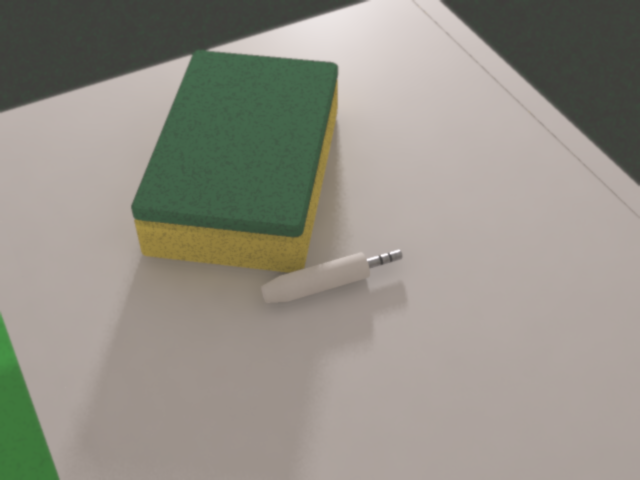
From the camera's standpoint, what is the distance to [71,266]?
320 millimetres

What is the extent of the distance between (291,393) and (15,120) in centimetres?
17.7

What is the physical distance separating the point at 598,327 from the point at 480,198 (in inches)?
2.72

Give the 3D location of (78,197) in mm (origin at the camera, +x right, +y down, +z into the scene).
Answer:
(-93, -16, 343)

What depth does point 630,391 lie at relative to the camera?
0.933ft

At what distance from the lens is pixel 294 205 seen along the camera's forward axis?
0.996 feet

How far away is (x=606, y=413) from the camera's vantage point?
279 millimetres

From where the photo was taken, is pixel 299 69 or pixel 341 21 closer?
pixel 299 69

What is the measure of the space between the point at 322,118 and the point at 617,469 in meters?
0.159

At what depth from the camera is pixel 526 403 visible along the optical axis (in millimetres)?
281

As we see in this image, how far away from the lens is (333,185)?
0.347m

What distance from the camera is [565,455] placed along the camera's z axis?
0.269 m

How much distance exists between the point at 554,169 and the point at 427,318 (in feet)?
0.301

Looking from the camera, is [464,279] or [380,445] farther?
[464,279]

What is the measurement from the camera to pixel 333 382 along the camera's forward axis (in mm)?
287

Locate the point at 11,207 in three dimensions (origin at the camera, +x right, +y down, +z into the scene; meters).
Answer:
(-0.117, -0.012, 0.339)

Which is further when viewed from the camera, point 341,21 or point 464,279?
point 341,21
